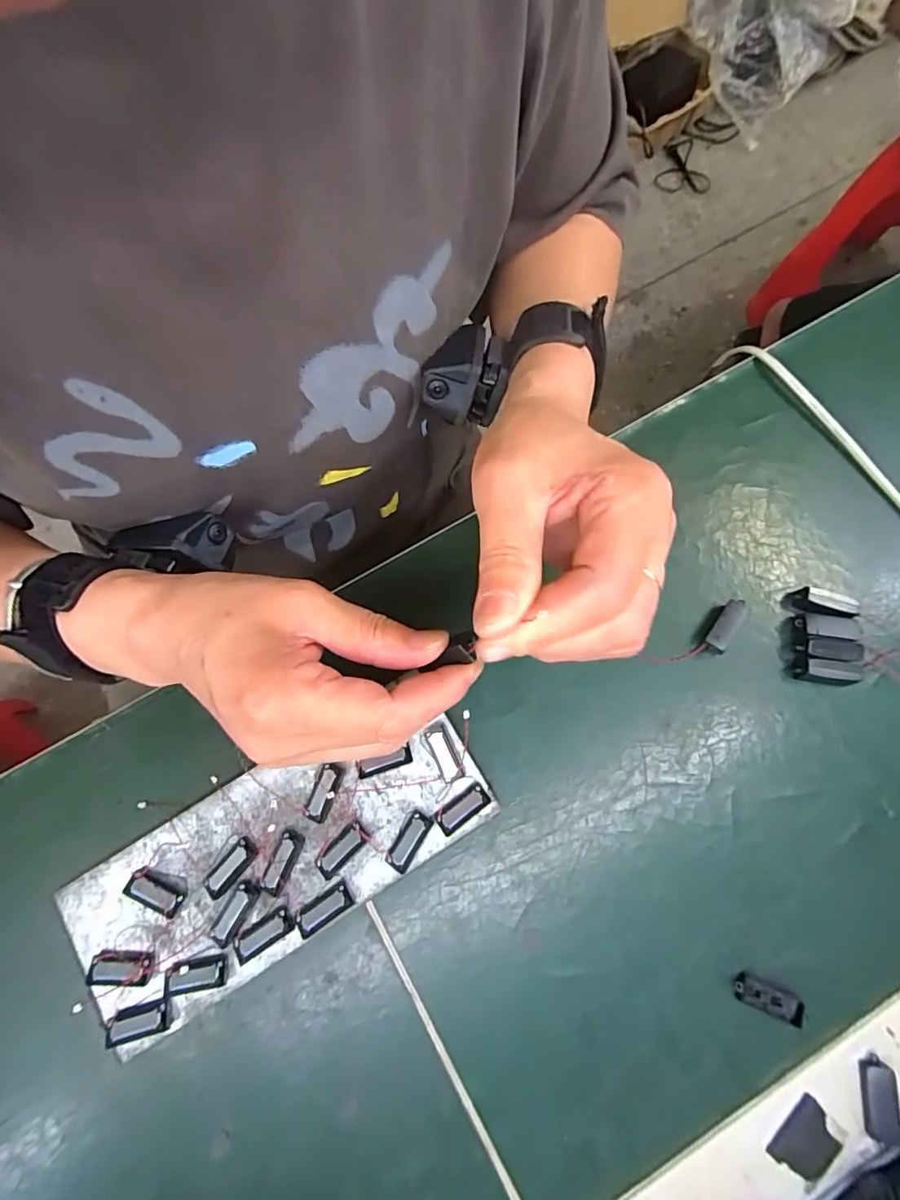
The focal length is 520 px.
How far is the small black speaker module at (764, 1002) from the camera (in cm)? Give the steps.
Opposite edges: (731, 980), (804, 1014)
Real span ≈ 3.7 cm
Span in the image = sqrt((804 - 731)^2 + (1014 - 980)^2) = 81 px
Distance from the camera = focal length * real span / span in the image = 520 * 3.7 / 81 = 23.8 cm
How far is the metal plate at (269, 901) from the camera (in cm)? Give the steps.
Opposite edges: (85, 982), (464, 739)
Real span ≈ 21.6 cm
Span in the image = sqrt((464 - 85)^2 + (982 - 739)^2) = 450 px
Distance from the camera = focal length * real span / span in the image = 520 * 21.6 / 450 = 25.0 cm
